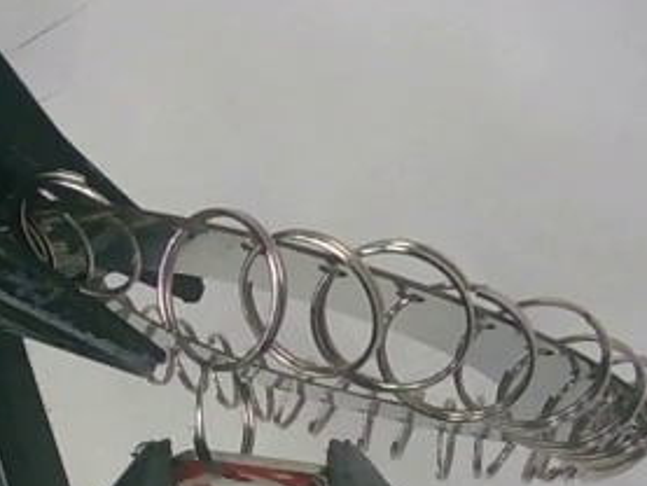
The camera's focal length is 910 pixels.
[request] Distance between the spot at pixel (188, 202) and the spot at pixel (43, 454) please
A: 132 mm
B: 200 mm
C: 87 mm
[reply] A
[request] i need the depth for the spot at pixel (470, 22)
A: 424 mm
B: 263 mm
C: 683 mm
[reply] A
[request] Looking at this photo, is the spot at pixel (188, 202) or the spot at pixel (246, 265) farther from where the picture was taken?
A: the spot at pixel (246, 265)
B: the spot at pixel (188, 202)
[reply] B
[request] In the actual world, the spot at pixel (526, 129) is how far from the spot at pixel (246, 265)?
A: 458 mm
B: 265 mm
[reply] B
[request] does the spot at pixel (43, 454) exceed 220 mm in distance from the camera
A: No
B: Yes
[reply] B
